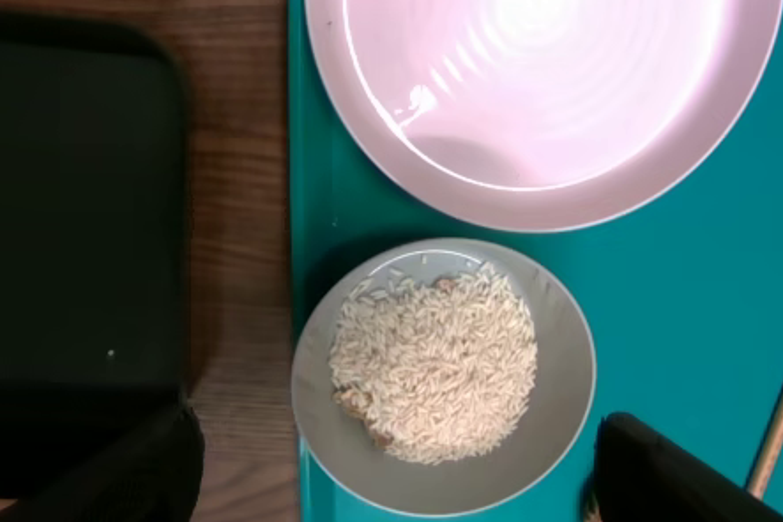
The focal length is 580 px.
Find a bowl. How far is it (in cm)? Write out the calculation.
Location: (543, 43)
Edges: (320, 71), (762, 71)
Apparent size = 762 - 320 = 442 px
Actual size ~ 17.8 cm
Depth = focal length * actual size / apparent size = 580 * 17.8 / 442 = 23.4 cm
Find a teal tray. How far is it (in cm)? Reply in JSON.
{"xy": [691, 276], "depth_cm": 27.4}
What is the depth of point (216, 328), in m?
0.262
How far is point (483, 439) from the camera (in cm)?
25.7
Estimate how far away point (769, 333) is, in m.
0.286
